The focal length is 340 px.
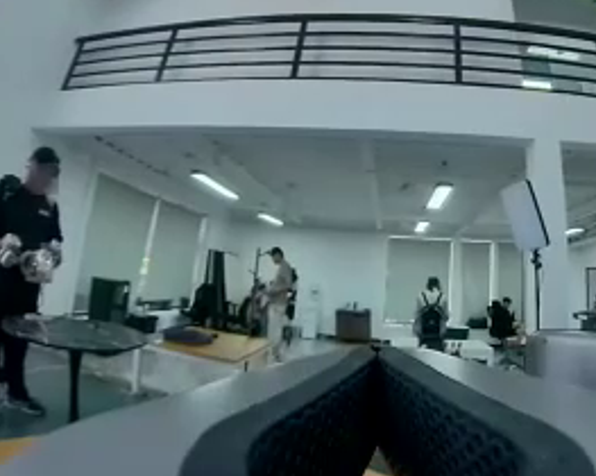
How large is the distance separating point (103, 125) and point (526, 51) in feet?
10.768

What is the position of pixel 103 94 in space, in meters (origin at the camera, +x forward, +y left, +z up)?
(2.554, 1.632, 1.100)

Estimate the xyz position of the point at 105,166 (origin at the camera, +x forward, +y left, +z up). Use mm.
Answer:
(3618, 2139, 718)

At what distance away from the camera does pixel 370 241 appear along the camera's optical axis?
567.9 cm

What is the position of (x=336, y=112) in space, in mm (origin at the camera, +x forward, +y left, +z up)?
(2010, -221, 776)

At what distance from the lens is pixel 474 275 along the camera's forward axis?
197.34 inches

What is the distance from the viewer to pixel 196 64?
2494 millimetres

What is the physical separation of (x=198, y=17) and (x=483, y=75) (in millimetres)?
2445

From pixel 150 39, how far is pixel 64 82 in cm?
97.3

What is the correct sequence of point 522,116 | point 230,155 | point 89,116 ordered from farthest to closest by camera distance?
1. point 230,155
2. point 89,116
3. point 522,116

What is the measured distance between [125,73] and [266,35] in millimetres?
1302

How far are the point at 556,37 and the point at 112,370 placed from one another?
4.640m

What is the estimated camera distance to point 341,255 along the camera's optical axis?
5772 mm

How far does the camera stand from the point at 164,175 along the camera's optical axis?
443.6 cm

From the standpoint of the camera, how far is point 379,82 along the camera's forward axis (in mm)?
1951

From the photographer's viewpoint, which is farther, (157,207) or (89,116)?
(157,207)

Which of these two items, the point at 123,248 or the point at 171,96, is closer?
the point at 171,96

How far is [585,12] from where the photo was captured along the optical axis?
2.297 metres

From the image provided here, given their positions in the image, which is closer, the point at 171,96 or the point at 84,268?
the point at 171,96

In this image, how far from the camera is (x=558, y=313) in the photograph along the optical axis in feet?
4.994

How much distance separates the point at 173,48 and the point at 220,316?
13.027 ft

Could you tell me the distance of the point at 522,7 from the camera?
2.505 meters

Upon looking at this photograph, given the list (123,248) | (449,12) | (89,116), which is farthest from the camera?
(123,248)
